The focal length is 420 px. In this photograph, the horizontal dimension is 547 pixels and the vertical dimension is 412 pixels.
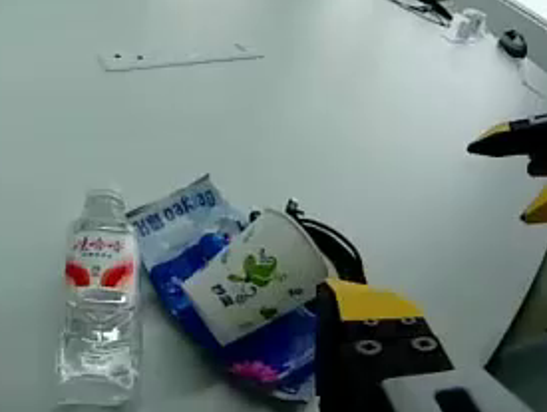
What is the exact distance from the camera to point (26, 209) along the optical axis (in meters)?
0.319

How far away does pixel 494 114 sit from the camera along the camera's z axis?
0.875m

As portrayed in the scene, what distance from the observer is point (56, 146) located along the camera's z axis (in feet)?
1.257

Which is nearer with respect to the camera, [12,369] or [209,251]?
[12,369]

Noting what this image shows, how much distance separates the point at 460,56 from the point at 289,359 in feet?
3.870

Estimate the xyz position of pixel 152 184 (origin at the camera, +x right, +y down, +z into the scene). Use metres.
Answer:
(-0.118, -0.021, 0.398)

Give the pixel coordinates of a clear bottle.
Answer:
[96,297]

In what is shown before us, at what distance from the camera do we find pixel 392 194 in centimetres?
51.9

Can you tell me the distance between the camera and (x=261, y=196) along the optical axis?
439 millimetres

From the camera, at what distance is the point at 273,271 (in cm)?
26.0

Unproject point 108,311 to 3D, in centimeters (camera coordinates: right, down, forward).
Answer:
(-9.6, 6.8, 24.0)

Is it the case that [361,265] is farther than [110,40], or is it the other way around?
[110,40]

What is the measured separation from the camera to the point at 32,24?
53.8 centimetres

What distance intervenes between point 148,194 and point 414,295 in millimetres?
288

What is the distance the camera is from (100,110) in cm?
44.6

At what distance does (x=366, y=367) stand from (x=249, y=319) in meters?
0.183

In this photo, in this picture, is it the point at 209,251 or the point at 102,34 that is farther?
the point at 102,34

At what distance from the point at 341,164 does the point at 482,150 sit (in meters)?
0.202
